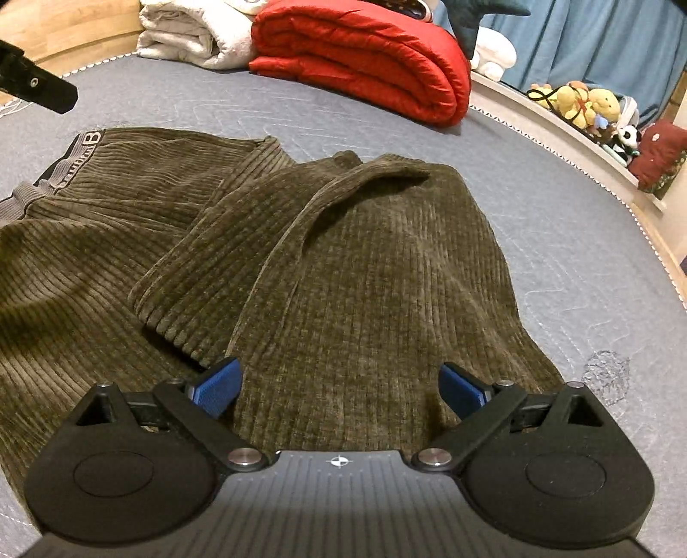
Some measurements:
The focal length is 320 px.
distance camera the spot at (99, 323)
It's about 16.4cm away.

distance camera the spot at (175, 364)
It's about 16.5cm away.

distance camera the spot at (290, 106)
It's about 54.7cm away.

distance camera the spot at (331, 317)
It's about 19.5cm away.

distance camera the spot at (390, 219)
It's about 25.9cm away.

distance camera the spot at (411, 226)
It's about 27.2cm away.

